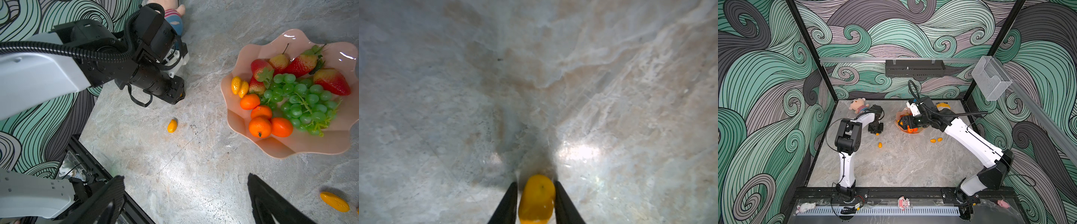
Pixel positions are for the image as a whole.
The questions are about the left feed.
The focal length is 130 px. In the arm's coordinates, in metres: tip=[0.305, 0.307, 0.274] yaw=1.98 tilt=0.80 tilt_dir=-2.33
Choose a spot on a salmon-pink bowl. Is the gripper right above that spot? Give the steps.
Salmon-pink bowl: at (287, 153)
Spot straight below the gripper: (220, 155)
Gap right in the picture ≈ 0.129 m
Gap up in the picture ≈ 0.011 m
Picture right, in the arm's axes = (cos(yaw), sin(yaw)) = (cos(1.98), sin(1.98)) = (-0.398, 0.917)
Picture up, in the arm's axes = (-sin(yaw), cos(yaw)) = (-0.917, -0.398)
Move = gap right × picture right + gap up × picture up = 0.129 × (-0.398, 0.917) + 0.011 × (-0.917, -0.398) = (-0.061, 0.114) m
Goal = tip + move = (0.305, 0.307) + (-0.061, 0.114) = (0.244, 0.421) m
Distance to move = √((-0.061)² + 0.114²) = 0.129 m
Lined up (within 0.02 m)? 0.129 ≥ 0.02, so no
